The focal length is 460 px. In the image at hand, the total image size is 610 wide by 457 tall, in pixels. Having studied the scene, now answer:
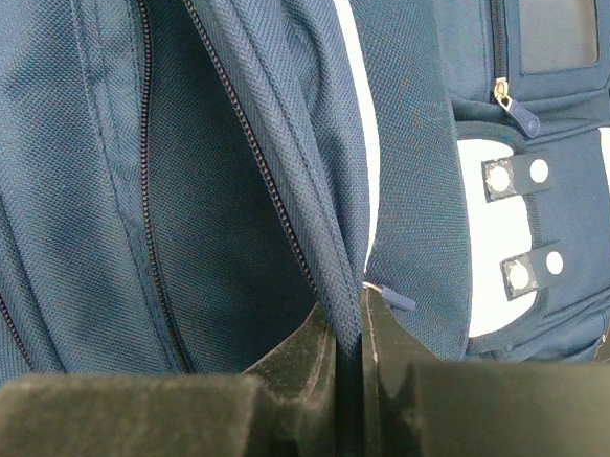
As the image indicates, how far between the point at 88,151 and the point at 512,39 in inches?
9.53

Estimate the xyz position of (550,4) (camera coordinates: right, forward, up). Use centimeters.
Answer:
(15.9, 27.9, 14.5)

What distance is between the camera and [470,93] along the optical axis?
26.5 centimetres

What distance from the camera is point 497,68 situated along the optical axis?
26.8 centimetres

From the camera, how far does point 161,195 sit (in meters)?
0.171

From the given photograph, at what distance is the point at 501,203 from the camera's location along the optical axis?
263mm

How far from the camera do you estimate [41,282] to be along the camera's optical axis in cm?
15.3

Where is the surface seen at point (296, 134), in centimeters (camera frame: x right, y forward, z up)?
(-0.2, 10.5, 2.1)

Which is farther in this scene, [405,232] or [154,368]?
[405,232]

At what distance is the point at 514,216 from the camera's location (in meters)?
0.267

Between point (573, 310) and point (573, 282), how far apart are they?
1.9 cm

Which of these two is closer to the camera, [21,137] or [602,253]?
[21,137]

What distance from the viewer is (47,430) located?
0.108 feet

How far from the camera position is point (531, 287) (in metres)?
0.272

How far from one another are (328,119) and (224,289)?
7.9 cm

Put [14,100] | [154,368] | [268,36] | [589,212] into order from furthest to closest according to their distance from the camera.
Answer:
[589,212] → [154,368] → [14,100] → [268,36]

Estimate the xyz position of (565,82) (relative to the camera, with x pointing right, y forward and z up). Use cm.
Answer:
(17.6, 28.9, 9.9)

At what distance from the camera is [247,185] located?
0.569 feet

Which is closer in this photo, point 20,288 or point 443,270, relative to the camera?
point 20,288

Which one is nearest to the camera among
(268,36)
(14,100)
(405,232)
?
(268,36)

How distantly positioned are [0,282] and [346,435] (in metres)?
0.121

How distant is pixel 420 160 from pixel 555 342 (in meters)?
0.188

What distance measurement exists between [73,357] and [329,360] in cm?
11.0
